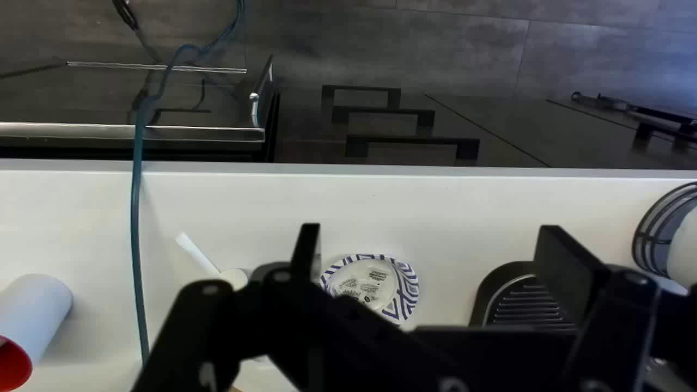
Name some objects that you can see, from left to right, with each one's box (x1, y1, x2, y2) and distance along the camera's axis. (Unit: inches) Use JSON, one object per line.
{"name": "white paper roll", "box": [0, 274, 72, 391], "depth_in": 18.7}
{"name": "white paper roll", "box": [175, 232, 220, 276], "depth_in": 20.1}
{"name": "blue and white bowl", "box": [320, 254, 419, 325], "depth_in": 23.0}
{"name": "black wire rack", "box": [632, 182, 697, 278], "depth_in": 23.8}

